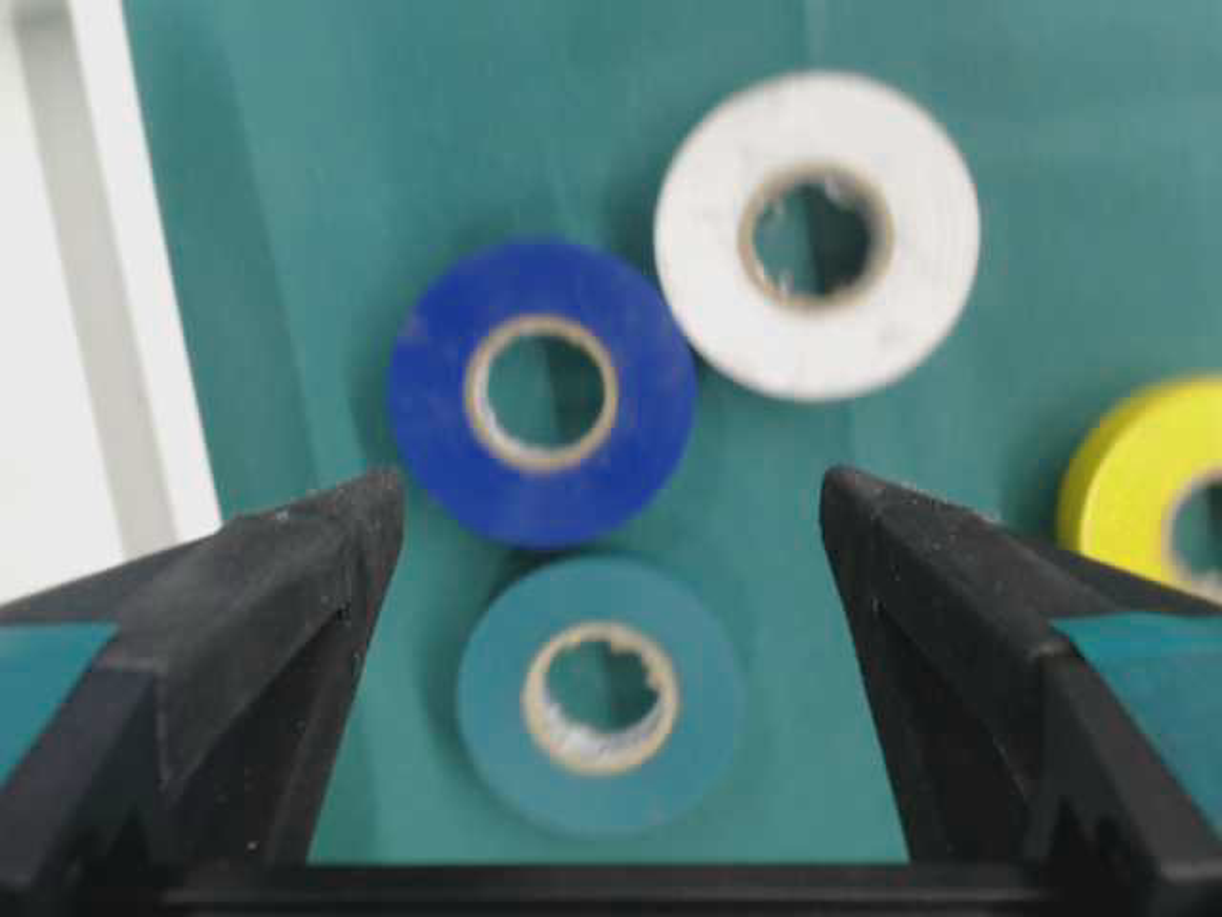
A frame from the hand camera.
In this image, is the white tape at (837,132) narrower than 50mm?
No.
Not the length, the width: how wide is the blue tape at (562,507)? (Unit: mm)
About 73mm.
If you stretched a string from the blue tape at (562,507) straight to the white tape at (837,132), how long would it be? (Unit: mm)
About 110mm.
